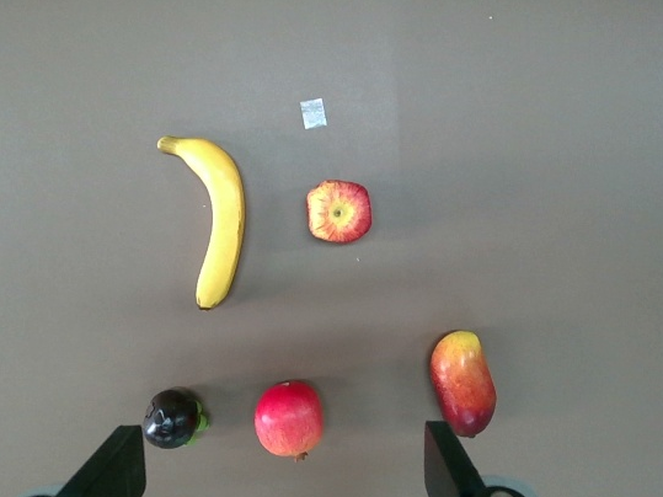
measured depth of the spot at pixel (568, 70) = 52.7 cm.
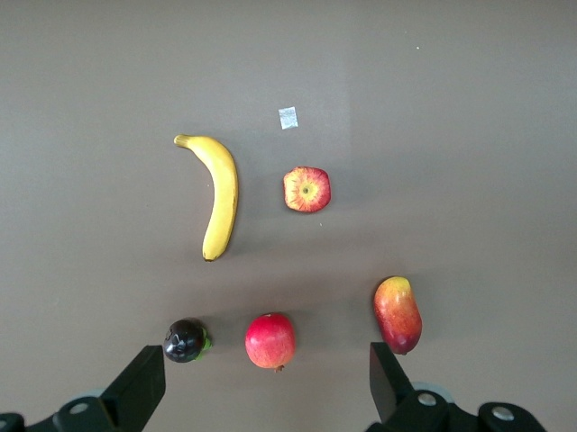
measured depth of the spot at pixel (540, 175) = 53.8 cm.
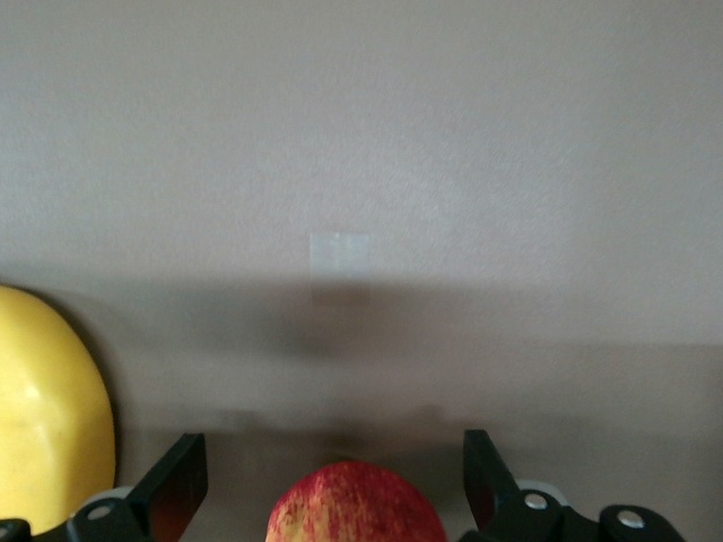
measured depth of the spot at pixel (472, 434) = 14.3 cm.
